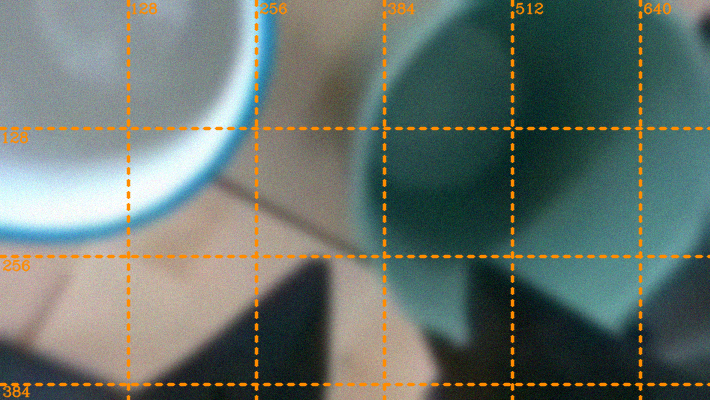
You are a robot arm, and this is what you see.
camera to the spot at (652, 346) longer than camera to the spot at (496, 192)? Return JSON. {"result": true}
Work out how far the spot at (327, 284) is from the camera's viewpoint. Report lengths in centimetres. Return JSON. {"result_cm": 9.7}
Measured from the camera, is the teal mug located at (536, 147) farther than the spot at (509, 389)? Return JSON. {"result": true}
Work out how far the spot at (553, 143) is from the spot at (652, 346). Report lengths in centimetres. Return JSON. {"result_cm": 136.6}
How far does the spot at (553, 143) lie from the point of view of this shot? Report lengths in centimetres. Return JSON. {"result_cm": 20.5}
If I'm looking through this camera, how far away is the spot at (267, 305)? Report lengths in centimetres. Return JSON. {"result_cm": 8.4}
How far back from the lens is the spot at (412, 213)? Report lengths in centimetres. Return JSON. {"result_cm": 21.8}
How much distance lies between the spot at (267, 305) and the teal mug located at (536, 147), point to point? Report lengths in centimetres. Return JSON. {"result_cm": 15.5}
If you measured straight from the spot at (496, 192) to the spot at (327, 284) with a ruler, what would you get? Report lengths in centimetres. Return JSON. {"result_cm": 13.8}
